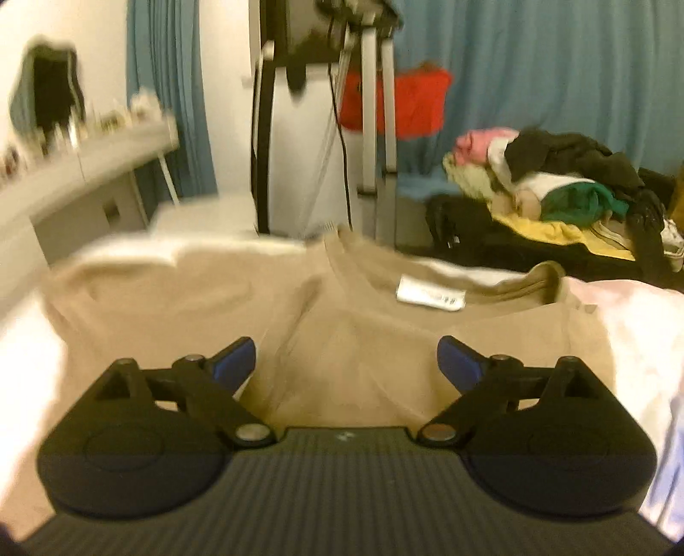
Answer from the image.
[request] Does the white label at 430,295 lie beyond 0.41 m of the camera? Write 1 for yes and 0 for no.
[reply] 0
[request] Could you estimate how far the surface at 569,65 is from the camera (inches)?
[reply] 30.3 in.
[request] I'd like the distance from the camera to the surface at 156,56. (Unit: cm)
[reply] 115.6 cm.
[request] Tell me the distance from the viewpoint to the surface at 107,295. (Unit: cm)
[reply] 21.8 cm.
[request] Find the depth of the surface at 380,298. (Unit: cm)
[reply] 21.9 cm.
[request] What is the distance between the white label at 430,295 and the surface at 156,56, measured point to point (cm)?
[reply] 179.9 cm.
